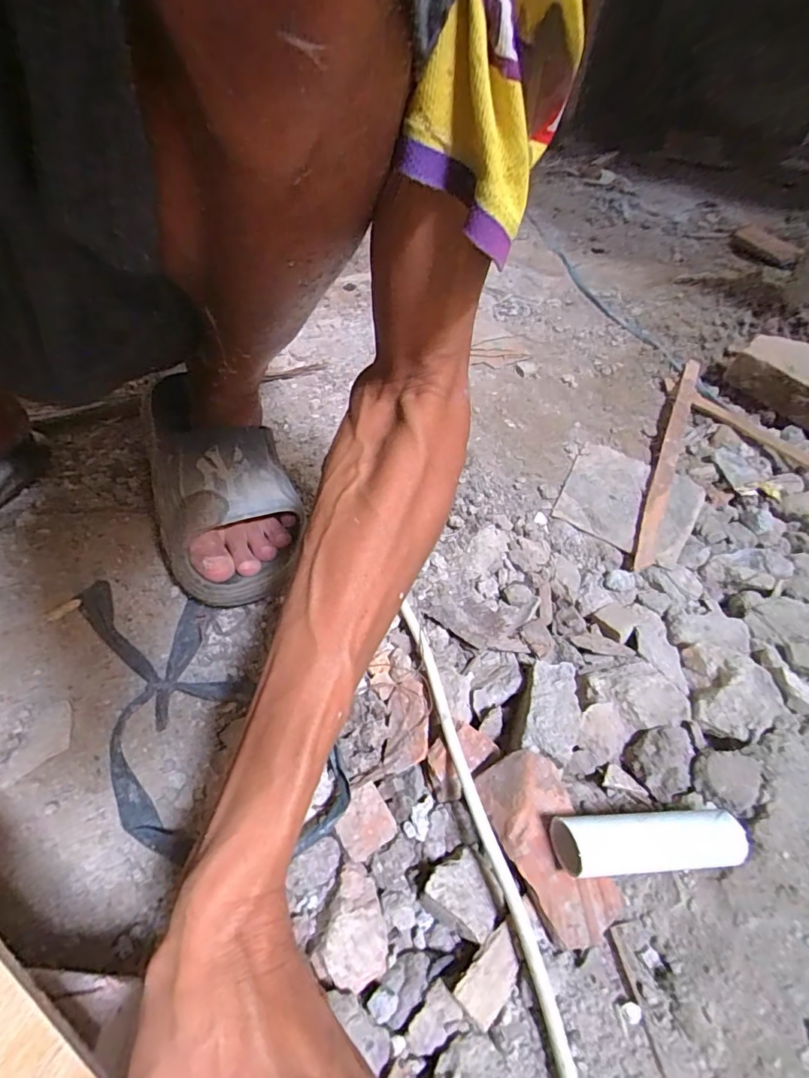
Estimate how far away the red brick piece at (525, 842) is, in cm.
32.4
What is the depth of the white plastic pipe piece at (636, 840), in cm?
31.3
